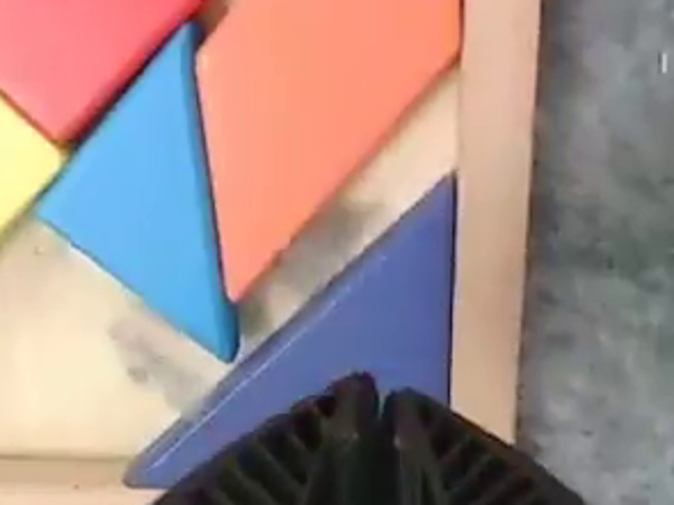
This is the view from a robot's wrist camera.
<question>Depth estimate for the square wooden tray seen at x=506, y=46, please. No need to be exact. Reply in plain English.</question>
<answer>Measured from the camera, the square wooden tray seen at x=506, y=46 is 0.14 meters away.</answer>
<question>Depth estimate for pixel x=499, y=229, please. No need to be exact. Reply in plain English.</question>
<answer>Measured from the camera, pixel x=499, y=229 is 0.15 meters away.</answer>
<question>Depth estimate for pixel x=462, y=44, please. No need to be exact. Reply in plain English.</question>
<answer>Measured from the camera, pixel x=462, y=44 is 0.14 meters away.</answer>
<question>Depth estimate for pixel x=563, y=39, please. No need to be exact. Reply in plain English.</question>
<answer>Measured from the camera, pixel x=563, y=39 is 0.14 meters away.</answer>
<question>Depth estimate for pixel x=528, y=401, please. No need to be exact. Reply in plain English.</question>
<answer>Measured from the camera, pixel x=528, y=401 is 0.16 meters away.</answer>
